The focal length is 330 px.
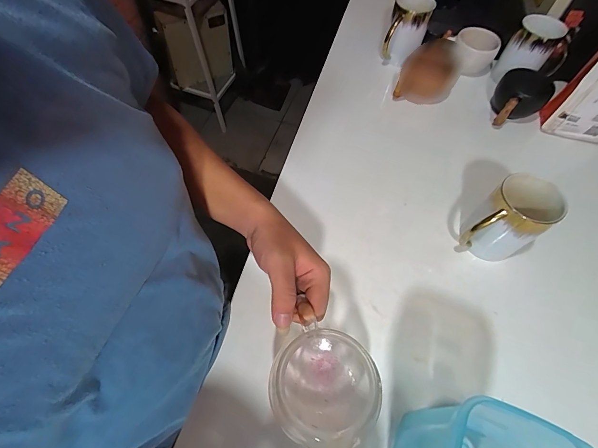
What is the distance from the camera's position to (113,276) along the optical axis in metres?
0.202

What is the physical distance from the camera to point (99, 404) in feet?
0.734

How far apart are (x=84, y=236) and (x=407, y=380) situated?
1.177 ft

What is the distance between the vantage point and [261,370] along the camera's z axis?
0.372 m

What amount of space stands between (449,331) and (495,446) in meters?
0.122

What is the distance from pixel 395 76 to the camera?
655 millimetres

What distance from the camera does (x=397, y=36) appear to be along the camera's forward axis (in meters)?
0.631

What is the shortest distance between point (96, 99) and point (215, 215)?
19.4 cm

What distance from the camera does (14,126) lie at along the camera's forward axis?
0.138 m

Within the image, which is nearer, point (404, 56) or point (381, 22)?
point (404, 56)

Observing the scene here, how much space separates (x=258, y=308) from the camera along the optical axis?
402 millimetres

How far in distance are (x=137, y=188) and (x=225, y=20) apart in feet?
5.269

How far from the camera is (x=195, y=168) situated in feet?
1.132

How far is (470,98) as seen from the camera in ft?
2.063

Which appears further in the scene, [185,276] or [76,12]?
[185,276]

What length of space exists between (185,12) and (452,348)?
1481 mm

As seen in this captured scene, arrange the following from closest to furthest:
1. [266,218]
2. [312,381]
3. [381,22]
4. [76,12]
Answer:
[76,12] < [266,218] < [312,381] < [381,22]

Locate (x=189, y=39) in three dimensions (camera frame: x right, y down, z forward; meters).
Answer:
(-0.490, -0.820, 1.425)

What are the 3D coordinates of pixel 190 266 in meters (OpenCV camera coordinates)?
(-0.101, 0.039, 0.295)

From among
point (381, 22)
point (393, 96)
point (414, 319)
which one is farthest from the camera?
point (381, 22)

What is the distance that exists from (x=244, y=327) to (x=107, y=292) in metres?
0.218

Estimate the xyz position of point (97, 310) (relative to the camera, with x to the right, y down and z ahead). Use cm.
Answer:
(-12.5, 5.3, 19.6)

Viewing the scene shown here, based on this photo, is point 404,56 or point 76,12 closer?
point 76,12
